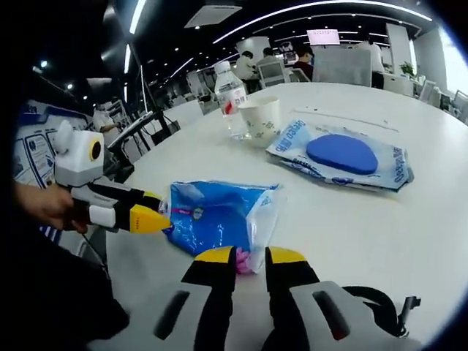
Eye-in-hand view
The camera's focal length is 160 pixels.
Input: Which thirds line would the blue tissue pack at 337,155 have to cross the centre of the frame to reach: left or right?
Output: left
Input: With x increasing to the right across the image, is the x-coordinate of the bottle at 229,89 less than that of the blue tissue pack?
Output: yes
